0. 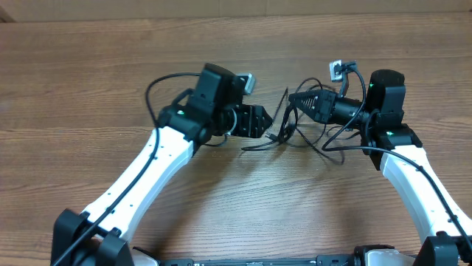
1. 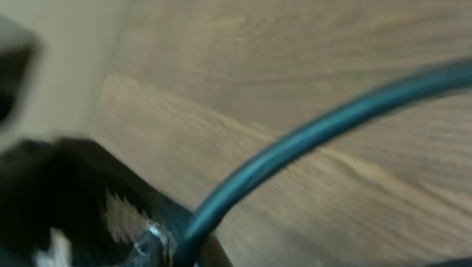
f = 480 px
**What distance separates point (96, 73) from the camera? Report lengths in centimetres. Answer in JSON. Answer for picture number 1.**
{"answer_cm": 91.6}

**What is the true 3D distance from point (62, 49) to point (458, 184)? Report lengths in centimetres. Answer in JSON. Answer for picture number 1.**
{"answer_cm": 76.0}

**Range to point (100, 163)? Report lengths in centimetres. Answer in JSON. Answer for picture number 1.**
{"answer_cm": 21.4}

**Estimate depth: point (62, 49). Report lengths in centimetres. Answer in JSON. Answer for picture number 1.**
{"answer_cm": 87.8}

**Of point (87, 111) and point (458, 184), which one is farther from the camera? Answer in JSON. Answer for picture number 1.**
{"answer": "point (87, 111)"}

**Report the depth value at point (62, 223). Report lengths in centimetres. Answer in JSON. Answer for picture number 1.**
{"answer_cm": 22.3}

